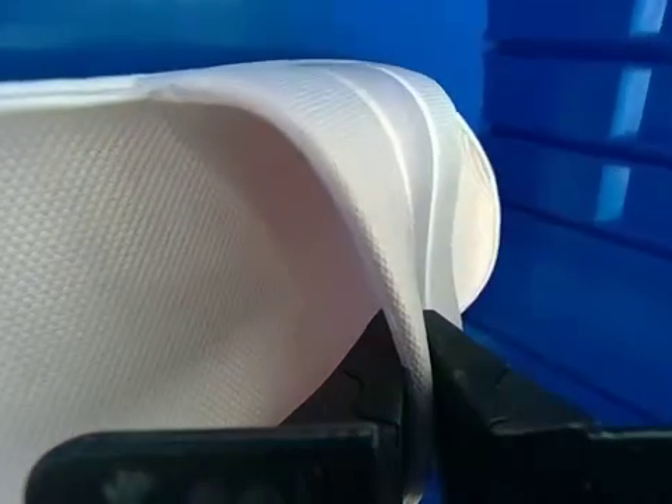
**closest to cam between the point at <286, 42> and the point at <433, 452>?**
the point at <433, 452>

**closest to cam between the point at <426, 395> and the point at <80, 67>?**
the point at <426, 395>

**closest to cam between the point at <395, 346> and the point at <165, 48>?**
the point at <395, 346>

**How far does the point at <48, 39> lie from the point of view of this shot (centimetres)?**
around 10.3 cm

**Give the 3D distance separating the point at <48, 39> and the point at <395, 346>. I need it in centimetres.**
around 9.9 cm

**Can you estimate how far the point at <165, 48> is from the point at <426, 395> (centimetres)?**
around 10.2 cm

